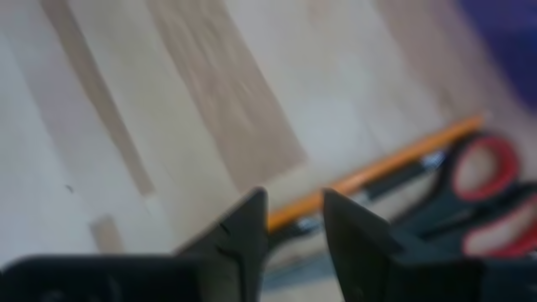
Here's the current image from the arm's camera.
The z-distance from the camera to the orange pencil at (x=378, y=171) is 161 millimetres.
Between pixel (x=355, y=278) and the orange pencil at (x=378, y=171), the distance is 98 millimetres.
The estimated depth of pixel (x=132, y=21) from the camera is 175 millimetres.
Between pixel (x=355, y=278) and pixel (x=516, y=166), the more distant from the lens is pixel (x=516, y=166).
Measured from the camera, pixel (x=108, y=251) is 157 millimetres away.
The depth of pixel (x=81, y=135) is 165 millimetres.
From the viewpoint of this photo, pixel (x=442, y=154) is 163 millimetres away.
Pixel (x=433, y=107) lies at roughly 172 millimetres from the camera.
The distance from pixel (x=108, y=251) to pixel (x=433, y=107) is 216 millimetres.
